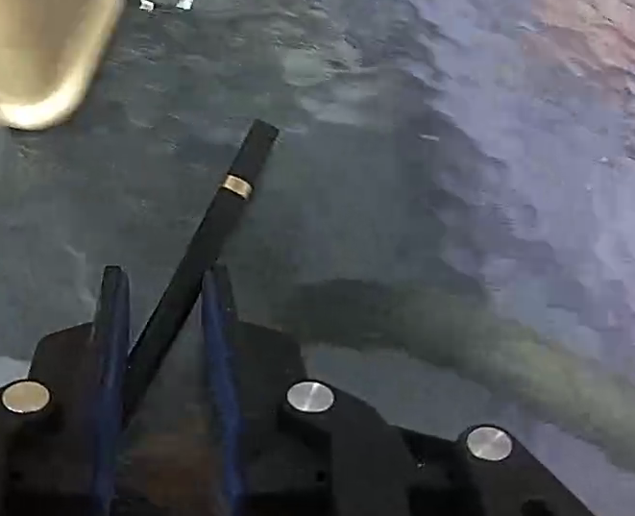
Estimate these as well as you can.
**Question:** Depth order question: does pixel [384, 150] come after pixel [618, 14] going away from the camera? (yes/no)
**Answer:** no

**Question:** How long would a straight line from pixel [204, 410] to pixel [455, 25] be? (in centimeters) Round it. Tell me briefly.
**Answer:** Around 16 cm, point to point.

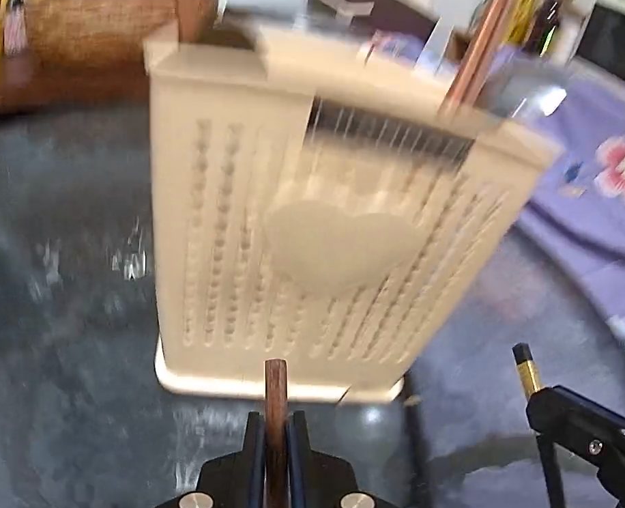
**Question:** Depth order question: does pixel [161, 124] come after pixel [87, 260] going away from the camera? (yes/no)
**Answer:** no

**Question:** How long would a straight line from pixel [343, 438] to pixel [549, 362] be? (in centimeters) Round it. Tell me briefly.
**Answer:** Around 21 cm, point to point.

